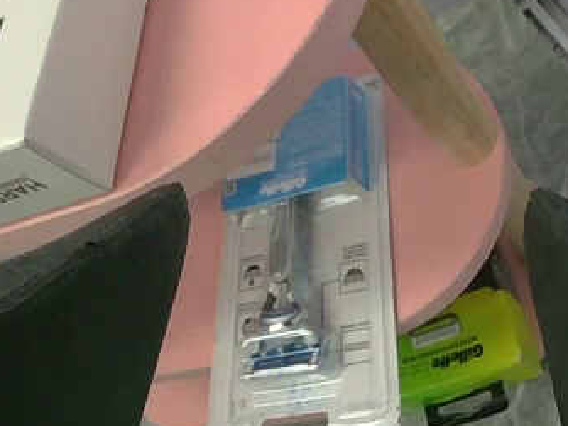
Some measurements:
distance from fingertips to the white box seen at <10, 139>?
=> 90 mm.
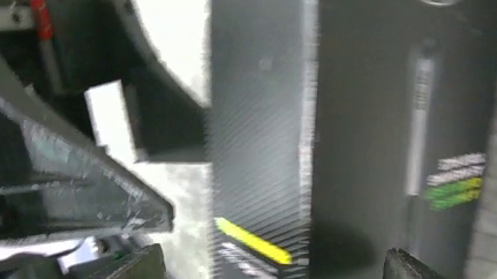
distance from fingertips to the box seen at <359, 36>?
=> 73 mm.
